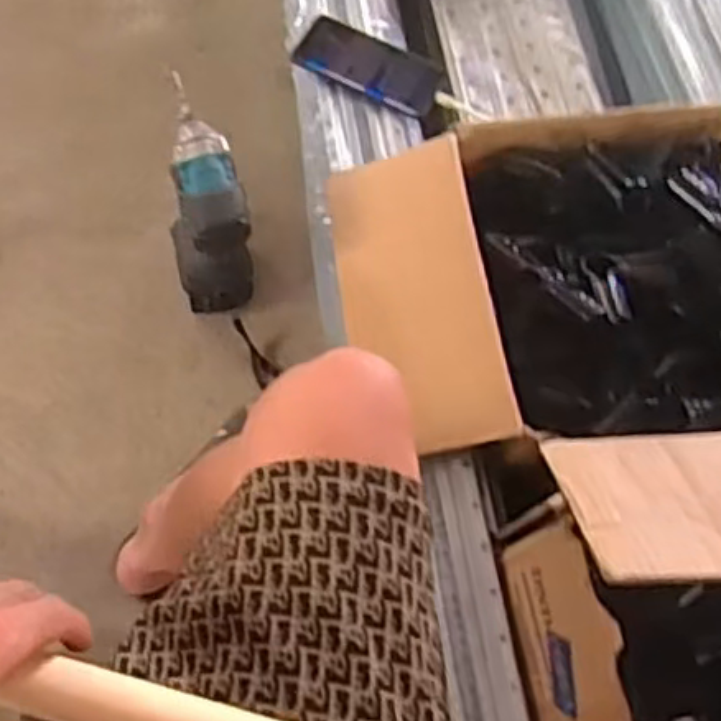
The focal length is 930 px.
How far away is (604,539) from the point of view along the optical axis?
0.743m

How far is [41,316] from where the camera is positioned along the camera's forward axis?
3.467ft

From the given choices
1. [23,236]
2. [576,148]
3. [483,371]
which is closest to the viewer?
[483,371]

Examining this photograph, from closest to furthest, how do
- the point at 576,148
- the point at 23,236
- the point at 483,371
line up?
the point at 483,371, the point at 576,148, the point at 23,236

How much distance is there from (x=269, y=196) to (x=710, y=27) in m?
0.511

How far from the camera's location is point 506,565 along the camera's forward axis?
84.8cm

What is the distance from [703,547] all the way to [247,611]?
394 mm

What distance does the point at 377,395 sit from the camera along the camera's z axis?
0.554 metres

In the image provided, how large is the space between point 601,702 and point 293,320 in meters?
0.481

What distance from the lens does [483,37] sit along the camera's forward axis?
1125mm

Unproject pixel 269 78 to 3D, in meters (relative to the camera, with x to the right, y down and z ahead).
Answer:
(-0.120, -0.376, 1.205)

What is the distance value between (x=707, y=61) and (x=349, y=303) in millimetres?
466

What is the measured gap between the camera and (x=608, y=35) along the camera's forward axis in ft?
3.824

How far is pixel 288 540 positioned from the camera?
19.46 inches

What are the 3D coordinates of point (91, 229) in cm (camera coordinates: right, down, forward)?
(-32.6, -15.8, 108.6)

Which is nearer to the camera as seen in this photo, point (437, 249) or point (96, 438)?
point (437, 249)

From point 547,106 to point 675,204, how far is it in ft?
0.784

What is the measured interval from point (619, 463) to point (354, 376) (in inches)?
12.96

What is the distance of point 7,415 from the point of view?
1010mm

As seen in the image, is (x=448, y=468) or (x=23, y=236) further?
(x=23, y=236)

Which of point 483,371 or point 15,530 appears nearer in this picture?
point 483,371

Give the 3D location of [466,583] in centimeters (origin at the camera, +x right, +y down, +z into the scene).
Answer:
(8.2, 18.3, 84.8)

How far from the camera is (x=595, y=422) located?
2.918 feet
